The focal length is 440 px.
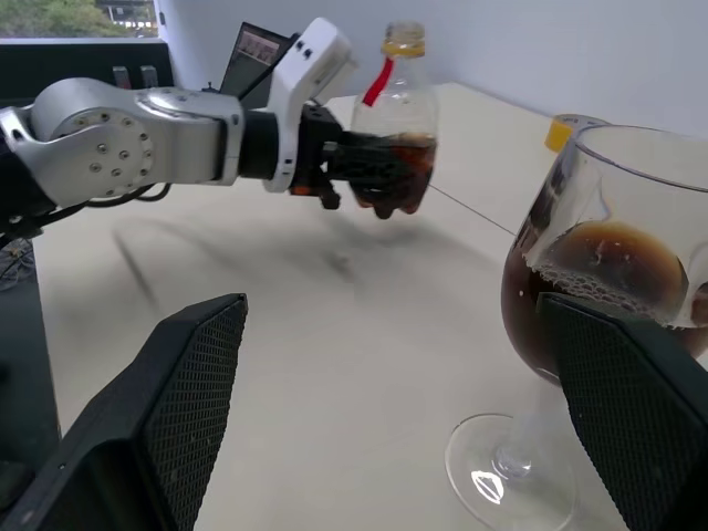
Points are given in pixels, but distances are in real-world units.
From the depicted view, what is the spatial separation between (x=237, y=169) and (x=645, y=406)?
0.982 ft

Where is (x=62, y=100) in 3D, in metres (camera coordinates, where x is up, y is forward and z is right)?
(0.095, 0.247, -0.166)

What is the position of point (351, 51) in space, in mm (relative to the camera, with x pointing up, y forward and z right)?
(145, 293, 1)

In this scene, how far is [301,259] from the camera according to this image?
0.38 metres

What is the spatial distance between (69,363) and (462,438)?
25.1 centimetres

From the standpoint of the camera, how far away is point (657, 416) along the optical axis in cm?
6.5

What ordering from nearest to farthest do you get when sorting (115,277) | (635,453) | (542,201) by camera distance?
(635,453) → (542,201) → (115,277)

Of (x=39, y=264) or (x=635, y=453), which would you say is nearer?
(x=635, y=453)

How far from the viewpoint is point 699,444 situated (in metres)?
0.06

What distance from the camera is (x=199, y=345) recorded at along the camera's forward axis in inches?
2.96

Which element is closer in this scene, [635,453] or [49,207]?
[635,453]

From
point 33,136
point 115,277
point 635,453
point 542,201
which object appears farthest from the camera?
point 115,277

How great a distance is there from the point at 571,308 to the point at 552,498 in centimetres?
18.5

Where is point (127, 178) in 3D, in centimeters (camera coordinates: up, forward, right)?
(5.5, 27.8, -14.4)

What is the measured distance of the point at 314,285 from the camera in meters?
0.35

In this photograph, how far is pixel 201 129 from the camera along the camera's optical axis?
288mm

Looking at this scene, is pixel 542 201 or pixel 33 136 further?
pixel 33 136

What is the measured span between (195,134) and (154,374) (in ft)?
0.84

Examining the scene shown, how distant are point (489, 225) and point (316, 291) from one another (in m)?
0.21

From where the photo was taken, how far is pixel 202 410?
7.5 centimetres

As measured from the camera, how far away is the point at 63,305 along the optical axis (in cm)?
31.6

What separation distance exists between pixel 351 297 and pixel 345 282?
1.8cm

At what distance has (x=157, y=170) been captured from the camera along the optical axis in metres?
0.29
